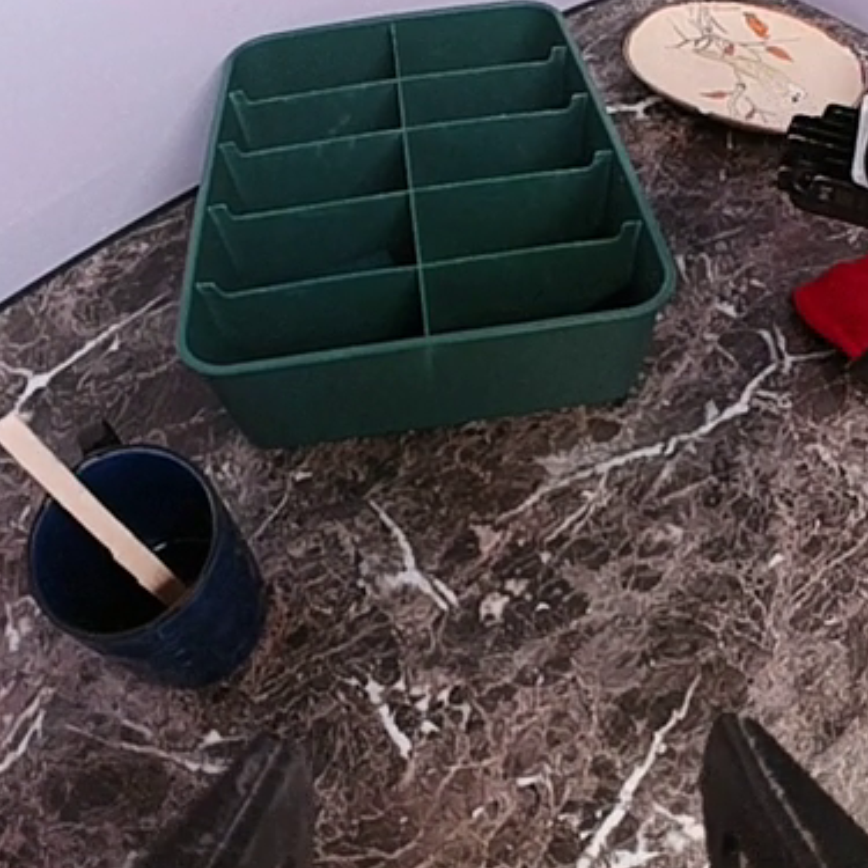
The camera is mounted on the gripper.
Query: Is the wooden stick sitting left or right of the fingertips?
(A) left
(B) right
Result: A
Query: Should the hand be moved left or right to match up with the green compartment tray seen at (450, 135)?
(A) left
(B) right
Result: A
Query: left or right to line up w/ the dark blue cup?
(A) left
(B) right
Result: A
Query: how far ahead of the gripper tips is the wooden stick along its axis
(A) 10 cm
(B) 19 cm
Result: B
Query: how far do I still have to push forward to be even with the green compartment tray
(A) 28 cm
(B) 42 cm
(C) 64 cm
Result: B
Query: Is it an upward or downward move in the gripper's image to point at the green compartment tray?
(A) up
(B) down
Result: A
